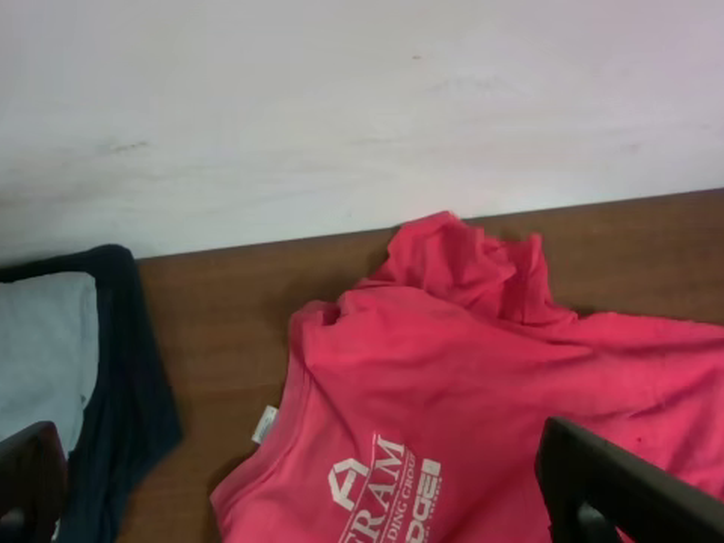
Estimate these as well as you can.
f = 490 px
My fingers vs the small white tag at (264,424): how far apart, left to right?

left 3.6 centimetres

Sideways move to line up with the dark blue garment at (130,424), please.

left 15.1 centimetres

What forward distance along the gripper's axis separates the fingertips from the small white tag at (264,424)?

26.8 centimetres

